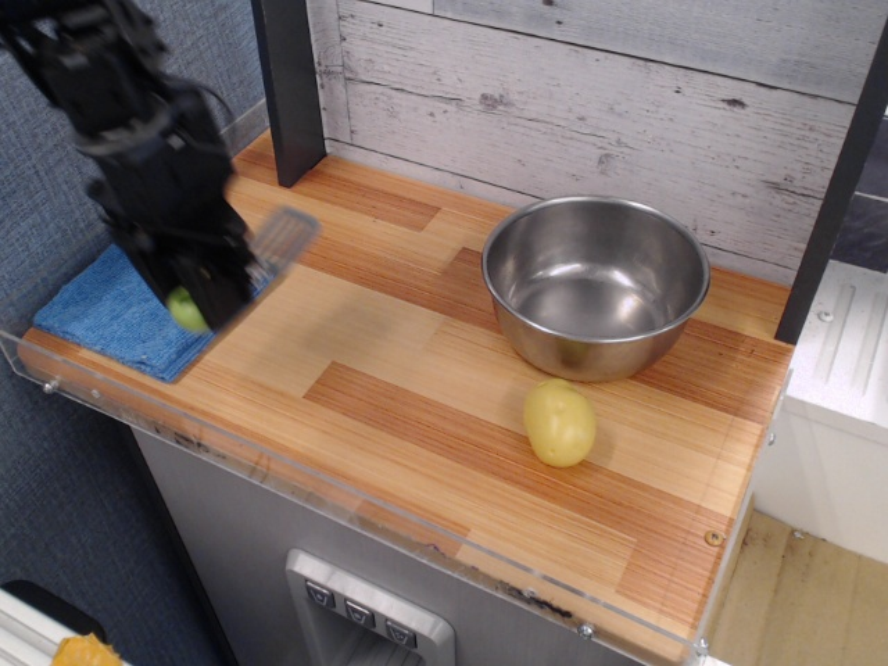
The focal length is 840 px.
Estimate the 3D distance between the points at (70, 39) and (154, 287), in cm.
12.6
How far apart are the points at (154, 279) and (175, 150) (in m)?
0.076
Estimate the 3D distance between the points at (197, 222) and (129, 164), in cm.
3.7
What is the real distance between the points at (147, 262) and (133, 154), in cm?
7.3
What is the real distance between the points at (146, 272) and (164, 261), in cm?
1.3
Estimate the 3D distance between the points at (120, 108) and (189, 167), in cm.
4.2
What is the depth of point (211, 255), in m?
0.376
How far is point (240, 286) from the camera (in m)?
0.411
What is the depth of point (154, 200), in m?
0.358
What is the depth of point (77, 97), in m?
0.325
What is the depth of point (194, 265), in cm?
37.1
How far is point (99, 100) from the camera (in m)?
0.328
